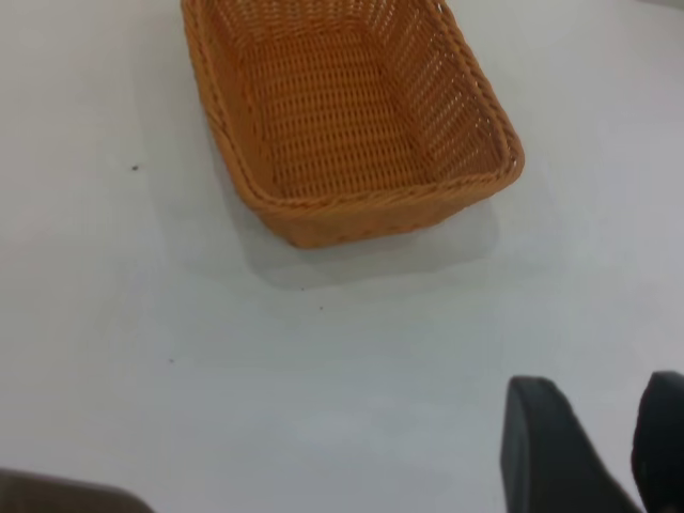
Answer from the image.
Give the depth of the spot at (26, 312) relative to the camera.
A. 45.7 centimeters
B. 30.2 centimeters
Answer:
A.
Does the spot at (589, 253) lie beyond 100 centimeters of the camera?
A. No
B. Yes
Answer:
A.
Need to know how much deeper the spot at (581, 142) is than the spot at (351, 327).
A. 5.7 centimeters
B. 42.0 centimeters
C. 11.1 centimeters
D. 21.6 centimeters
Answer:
C.
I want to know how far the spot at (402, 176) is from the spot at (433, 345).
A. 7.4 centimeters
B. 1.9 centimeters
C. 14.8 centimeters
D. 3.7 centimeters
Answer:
C.
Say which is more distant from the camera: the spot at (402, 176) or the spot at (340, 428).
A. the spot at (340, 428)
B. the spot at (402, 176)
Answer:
B.
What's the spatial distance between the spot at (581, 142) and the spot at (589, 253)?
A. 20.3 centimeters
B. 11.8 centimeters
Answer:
B.
